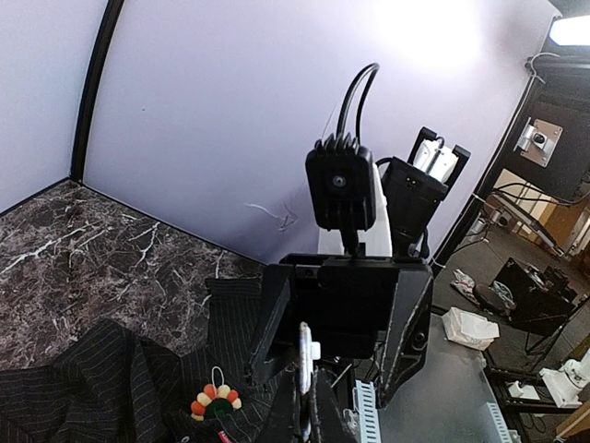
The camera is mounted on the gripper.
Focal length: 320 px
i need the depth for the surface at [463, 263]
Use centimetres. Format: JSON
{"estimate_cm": 341.4}
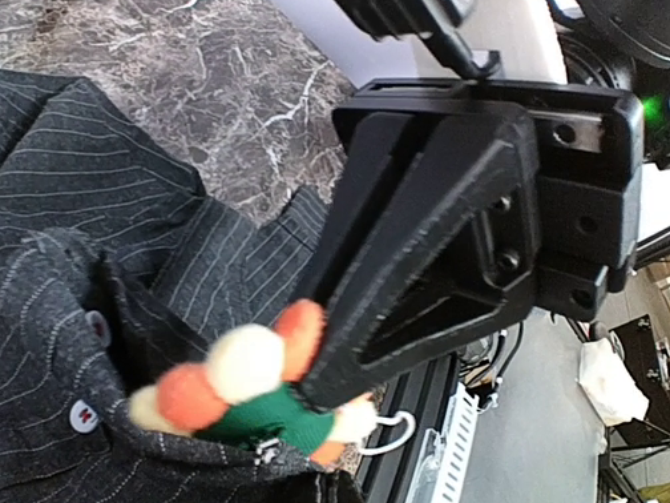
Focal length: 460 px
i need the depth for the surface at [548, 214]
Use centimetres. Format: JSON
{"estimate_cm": 12.3}
